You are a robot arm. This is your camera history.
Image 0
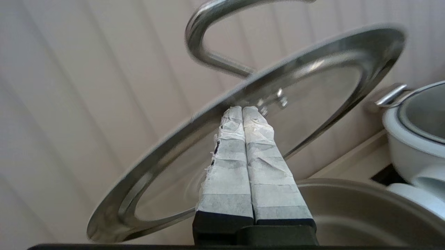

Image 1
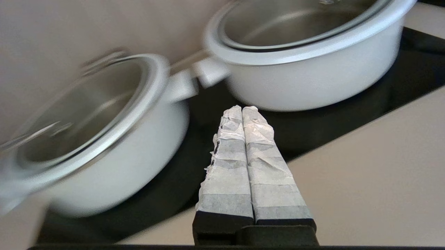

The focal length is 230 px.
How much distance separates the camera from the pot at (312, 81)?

32.3 cm.

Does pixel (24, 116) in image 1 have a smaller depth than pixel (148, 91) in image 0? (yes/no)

No.

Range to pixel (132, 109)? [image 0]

33.8 cm.

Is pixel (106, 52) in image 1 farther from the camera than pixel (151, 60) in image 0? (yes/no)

Yes.

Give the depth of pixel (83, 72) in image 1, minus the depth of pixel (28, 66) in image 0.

27.9 cm.

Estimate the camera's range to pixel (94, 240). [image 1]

34.4 cm.

